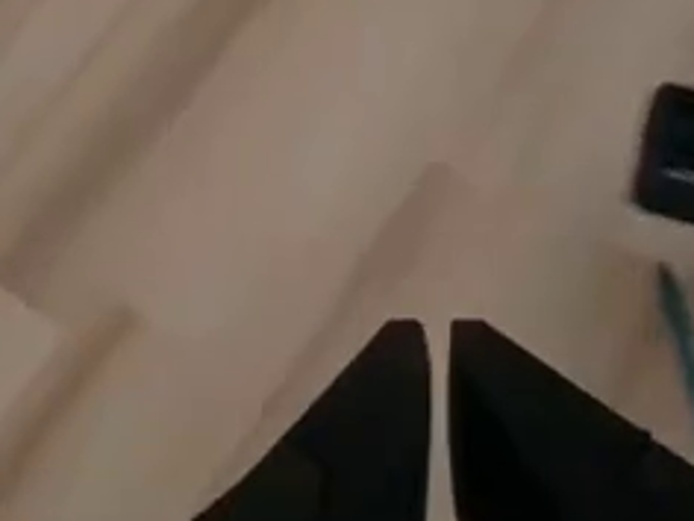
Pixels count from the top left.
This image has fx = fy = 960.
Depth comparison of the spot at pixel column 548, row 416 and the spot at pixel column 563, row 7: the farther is the spot at pixel column 563, row 7.
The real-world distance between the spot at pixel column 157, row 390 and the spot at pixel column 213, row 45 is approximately 16.4 cm.
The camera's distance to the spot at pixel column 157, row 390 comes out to 43.4 cm.
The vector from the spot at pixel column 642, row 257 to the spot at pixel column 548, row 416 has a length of 40.8 cm.
